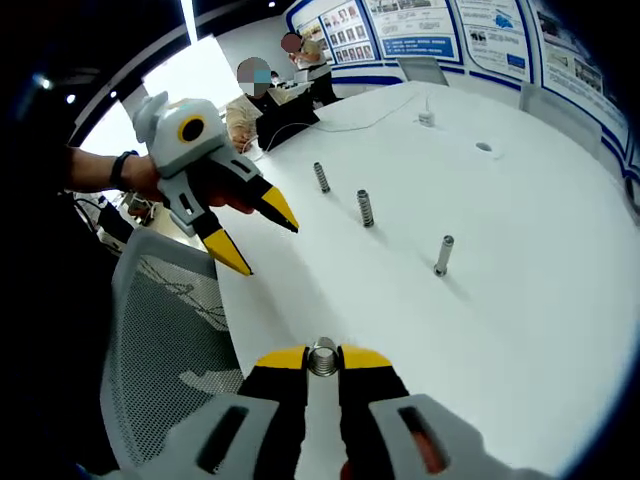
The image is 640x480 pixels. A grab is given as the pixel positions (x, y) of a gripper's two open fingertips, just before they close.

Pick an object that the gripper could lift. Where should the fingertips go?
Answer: [[427, 254], [459, 261]]

